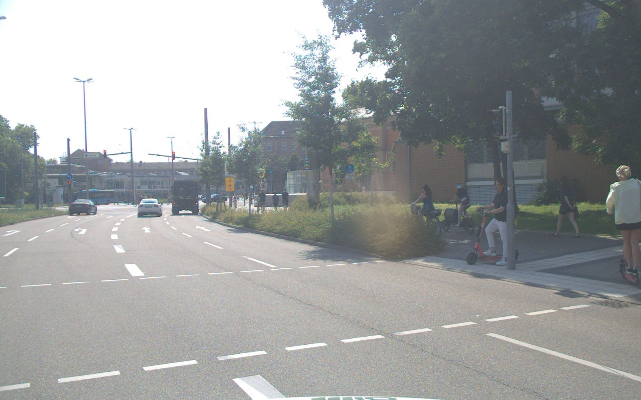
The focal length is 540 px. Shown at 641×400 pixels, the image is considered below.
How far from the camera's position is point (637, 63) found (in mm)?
14982

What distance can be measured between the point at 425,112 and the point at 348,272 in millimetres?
11736

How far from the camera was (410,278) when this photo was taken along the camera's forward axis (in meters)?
10.5

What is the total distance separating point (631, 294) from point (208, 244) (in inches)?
542

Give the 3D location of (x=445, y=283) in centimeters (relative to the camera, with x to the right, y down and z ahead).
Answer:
(216, 149, 973)

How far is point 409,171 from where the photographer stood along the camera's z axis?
133 ft

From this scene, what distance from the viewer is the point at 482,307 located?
7.72m

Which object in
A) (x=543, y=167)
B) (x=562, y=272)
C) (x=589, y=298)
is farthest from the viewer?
(x=543, y=167)

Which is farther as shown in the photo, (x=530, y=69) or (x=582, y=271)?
(x=530, y=69)

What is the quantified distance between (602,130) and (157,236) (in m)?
17.5

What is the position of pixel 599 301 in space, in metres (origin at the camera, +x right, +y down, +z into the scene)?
(4.08, 1.49, 8.05)

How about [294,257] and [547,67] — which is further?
[547,67]

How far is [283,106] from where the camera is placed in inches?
754

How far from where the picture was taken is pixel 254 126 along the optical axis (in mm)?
29799

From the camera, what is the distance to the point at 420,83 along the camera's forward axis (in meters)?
17.4

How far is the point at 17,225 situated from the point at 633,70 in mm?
33691

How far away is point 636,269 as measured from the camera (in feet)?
29.1

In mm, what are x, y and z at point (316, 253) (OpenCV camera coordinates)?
(-268, 1553, 15378)

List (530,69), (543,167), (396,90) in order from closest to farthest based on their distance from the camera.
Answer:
(530,69), (396,90), (543,167)

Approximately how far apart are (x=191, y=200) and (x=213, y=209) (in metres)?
8.33

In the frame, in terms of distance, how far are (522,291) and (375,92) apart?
15956mm

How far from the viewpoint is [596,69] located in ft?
52.0
